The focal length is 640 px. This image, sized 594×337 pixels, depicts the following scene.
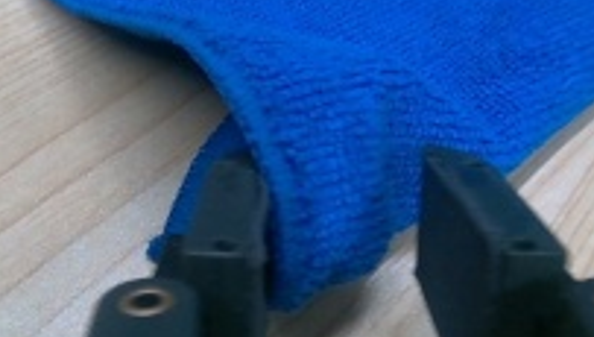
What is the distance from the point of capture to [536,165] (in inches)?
5.29

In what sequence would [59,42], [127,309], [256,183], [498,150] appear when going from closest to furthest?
[127,309]
[256,183]
[498,150]
[59,42]

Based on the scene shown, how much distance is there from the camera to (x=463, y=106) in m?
0.123

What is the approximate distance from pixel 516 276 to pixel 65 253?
0.273 ft

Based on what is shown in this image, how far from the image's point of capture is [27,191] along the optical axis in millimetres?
124

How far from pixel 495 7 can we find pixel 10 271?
119 millimetres

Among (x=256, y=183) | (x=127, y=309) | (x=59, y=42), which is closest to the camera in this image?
(x=127, y=309)

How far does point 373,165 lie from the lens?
0.099 meters

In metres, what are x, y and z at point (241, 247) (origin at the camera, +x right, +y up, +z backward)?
(-0.006, -0.009, -0.074)

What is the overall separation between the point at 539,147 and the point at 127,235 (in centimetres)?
8.7

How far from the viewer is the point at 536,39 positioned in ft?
0.468

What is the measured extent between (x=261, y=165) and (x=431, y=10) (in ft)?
0.243

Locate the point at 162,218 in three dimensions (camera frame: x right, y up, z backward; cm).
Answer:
(-2.6, -1.0, -12.4)

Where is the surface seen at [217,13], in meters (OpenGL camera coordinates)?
(-0.017, 0.034, -0.138)

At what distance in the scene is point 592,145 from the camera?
0.144 m

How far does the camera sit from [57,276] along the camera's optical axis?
0.117 meters

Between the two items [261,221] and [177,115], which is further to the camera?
[177,115]

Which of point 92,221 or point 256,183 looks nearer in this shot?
point 256,183

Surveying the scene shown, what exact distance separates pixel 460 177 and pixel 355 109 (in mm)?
21

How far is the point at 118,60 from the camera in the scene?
5.58 inches

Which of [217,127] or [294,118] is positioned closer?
[294,118]

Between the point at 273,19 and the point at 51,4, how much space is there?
5.3cm

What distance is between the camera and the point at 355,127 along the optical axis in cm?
9.9
